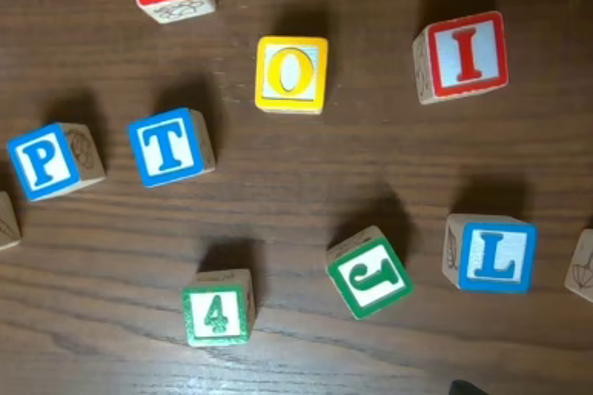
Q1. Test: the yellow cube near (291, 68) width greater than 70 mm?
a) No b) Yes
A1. a

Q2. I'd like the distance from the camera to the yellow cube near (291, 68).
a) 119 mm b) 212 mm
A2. b

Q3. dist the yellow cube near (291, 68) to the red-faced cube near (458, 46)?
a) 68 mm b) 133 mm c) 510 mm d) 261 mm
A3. a

